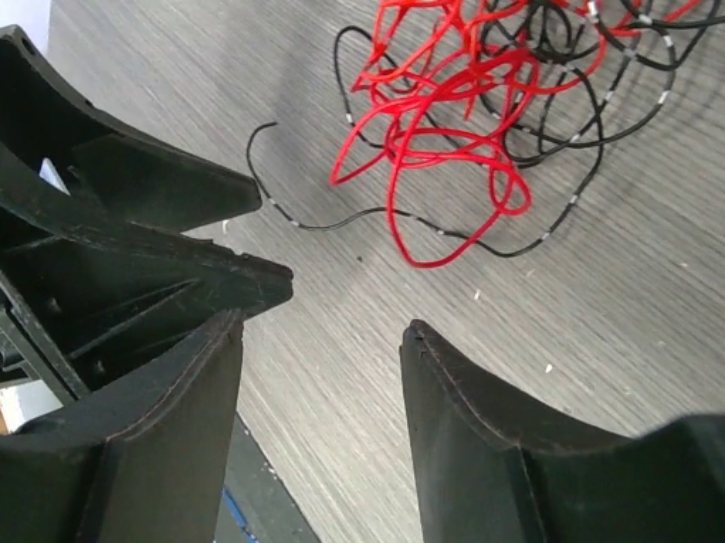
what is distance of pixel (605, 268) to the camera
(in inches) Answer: Approximately 6.6in.
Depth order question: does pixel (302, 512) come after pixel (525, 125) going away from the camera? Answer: yes
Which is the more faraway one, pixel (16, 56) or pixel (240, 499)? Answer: Pixel (240, 499).
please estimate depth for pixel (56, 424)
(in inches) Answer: I'd say 2.8in.
